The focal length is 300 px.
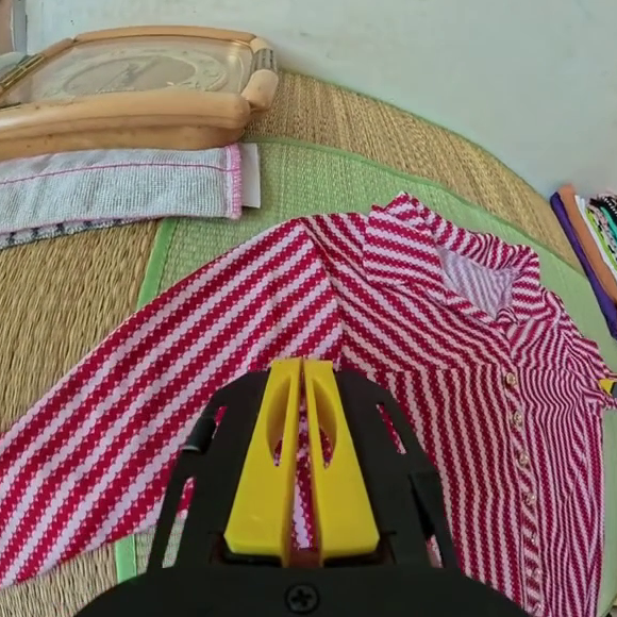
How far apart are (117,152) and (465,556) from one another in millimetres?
667

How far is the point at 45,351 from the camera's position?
21.9 centimetres

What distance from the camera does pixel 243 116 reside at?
34.0 centimetres

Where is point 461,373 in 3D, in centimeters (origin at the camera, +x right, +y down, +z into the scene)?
(19.9, 7.7, 35.4)

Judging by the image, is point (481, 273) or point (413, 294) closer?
point (413, 294)

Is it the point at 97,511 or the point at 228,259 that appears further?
the point at 228,259

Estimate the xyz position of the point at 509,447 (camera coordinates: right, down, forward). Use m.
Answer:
(0.285, 0.179, 0.332)

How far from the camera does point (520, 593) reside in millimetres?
225

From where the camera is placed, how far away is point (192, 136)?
36.4 cm

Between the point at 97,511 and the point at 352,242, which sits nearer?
the point at 97,511

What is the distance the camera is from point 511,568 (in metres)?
0.243

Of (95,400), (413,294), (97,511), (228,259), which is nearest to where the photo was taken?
(97,511)

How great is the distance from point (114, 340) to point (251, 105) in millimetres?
332

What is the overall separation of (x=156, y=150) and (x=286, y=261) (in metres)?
0.249

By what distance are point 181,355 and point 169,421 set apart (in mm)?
59

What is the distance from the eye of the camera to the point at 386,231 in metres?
0.397

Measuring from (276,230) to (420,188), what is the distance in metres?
0.359

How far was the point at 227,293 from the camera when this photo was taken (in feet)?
0.958

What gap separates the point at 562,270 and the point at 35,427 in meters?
1.158

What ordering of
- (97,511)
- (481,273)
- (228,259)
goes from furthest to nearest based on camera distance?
(481,273) → (228,259) → (97,511)

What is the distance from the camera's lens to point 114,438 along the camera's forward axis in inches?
7.55

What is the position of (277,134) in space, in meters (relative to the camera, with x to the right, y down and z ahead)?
(-0.052, -0.307, 0.487)

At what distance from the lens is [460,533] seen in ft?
0.816
